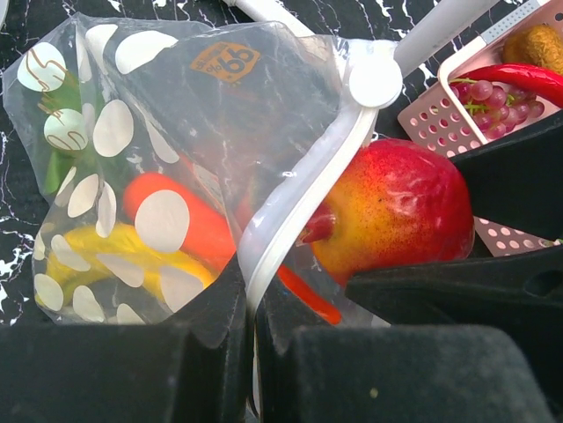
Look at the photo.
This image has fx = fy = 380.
Question: Estimate the camera's range to the spot at (1, 154). Measure in millimetres. Just the number.
Answer: 293

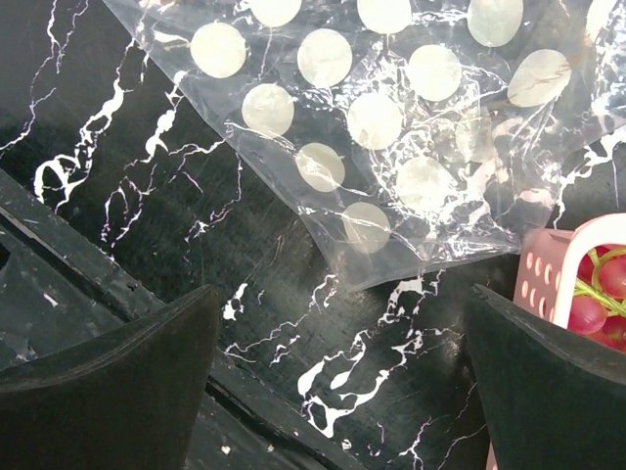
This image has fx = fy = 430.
Question: Estimate the camera's range to the spot at (369, 28). Measure in millimetres. Just the number.
Answer: 224

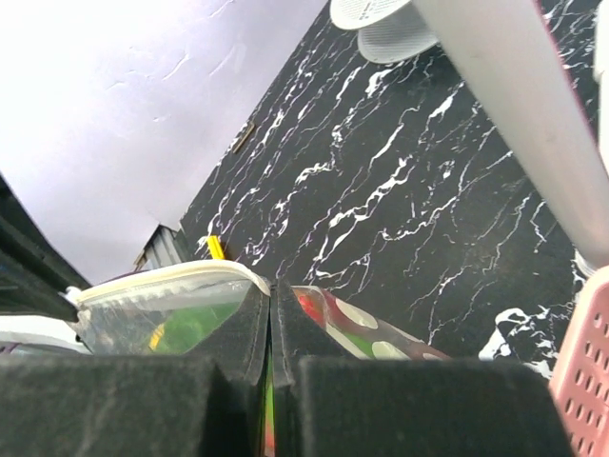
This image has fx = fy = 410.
Question: Estimate the camera's range to the spot at (216, 24). Measure in millimetres. Just the number.
Answer: 682

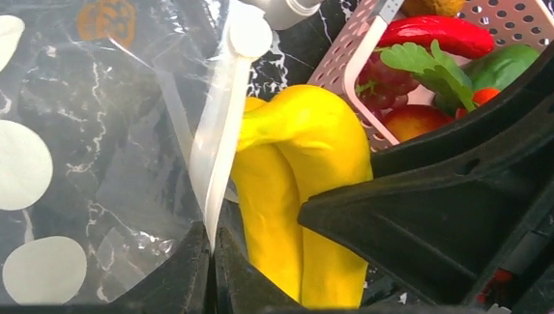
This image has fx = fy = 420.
Question: Estimate the camera's range to the spot at (338, 278). Measure in millimetres. Just the number.
Answer: 214

